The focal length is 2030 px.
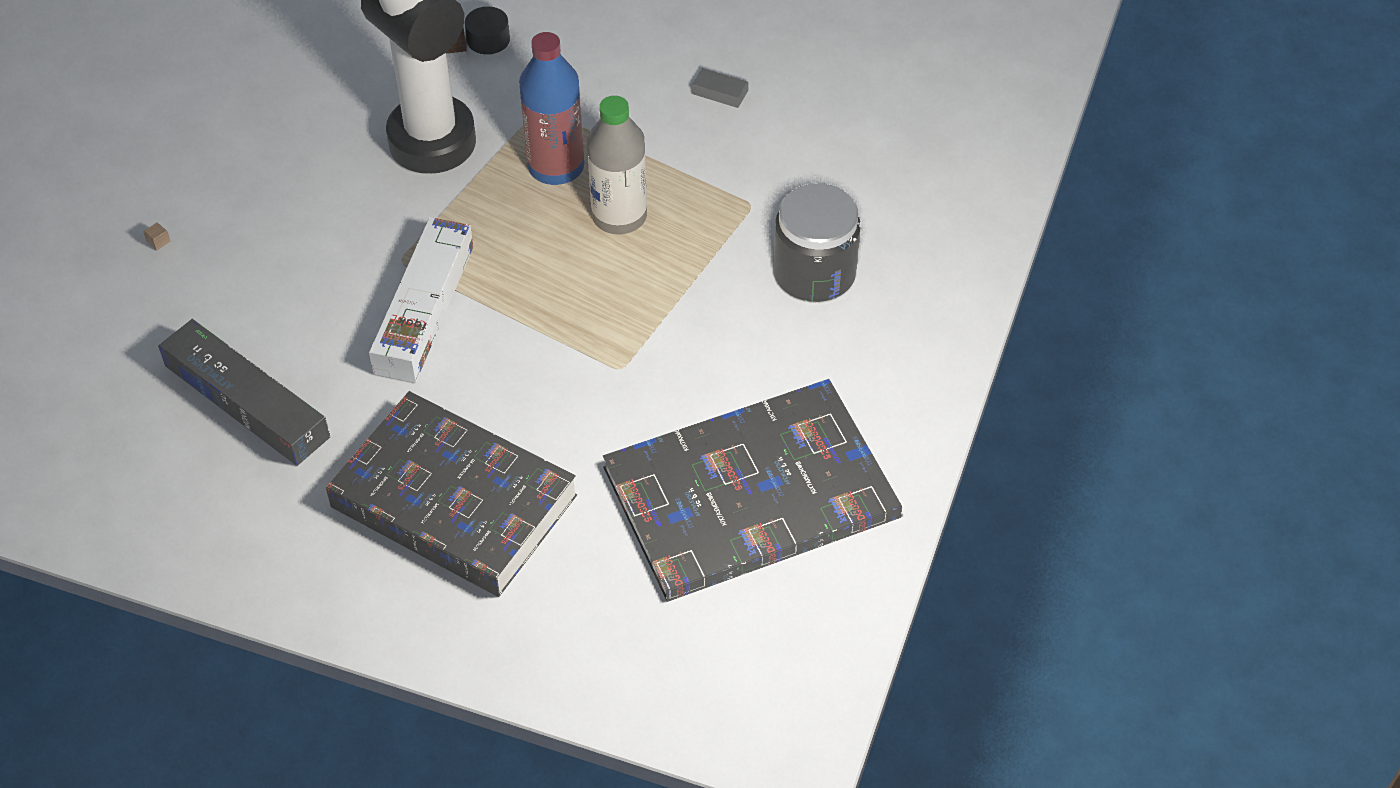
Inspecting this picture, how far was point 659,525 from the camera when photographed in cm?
194.5

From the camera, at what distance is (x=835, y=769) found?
181.4 cm

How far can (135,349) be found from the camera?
210.0 centimetres

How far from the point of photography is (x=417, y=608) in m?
1.915

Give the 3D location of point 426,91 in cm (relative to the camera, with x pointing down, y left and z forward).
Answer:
(-32.3, 29.2, 217.1)

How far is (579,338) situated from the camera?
6.910 ft

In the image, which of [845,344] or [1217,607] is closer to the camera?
[845,344]

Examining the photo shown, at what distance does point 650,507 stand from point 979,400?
361 mm

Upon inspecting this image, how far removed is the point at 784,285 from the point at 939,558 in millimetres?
701

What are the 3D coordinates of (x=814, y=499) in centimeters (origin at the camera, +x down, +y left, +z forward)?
(10.2, -11.1, 196.3)

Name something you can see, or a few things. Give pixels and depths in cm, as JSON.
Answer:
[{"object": "box", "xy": [421, 300], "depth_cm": 208.8}]

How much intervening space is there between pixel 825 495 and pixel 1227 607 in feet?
3.002

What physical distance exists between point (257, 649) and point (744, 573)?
464mm

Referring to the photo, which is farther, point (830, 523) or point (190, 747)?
point (190, 747)

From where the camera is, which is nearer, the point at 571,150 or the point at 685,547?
the point at 685,547

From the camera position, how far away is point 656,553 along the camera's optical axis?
1.926m

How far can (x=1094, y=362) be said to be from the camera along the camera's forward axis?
114.23 inches

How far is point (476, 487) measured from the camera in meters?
1.956
